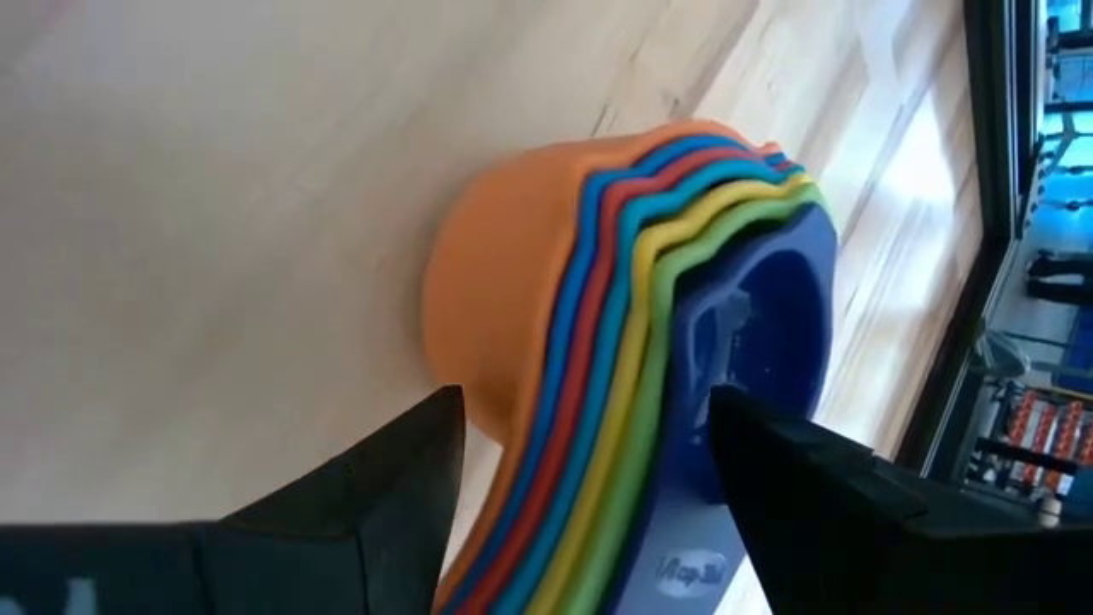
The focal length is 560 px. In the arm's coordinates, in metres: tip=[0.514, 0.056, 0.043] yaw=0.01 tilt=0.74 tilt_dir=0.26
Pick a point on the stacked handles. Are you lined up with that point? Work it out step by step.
Stacked handles: at (685, 530)
Spot straight below the gripper: (594, 404)
Gap right in the image ≈ 0.001 m
Gap up in the image ≈ -0.018 m
Image right, in the arm's axes = (cos(yaw), sin(yaw)) = (cos(0.01), sin(0.01)) = (1.000, 0.010)
Image up, in the arm's axes = (-sin(yaw), cos(yaw)) = (-0.010, 1.000)
Move = gap right × image right + gap up × image up = 0.001 × (1.000, 0.010) + (-0.018) × (-0.010, 1.000) = (0.001, -0.018) m
Target = tip + move = (0.514, 0.056) + (0.001, -0.018) = (0.515, 0.038) m
Distance to move = √(0.001² + (-0.018)²) = 0.018 m
Lined up (within 0.02 m)? 0.018 < 0.02, so yes
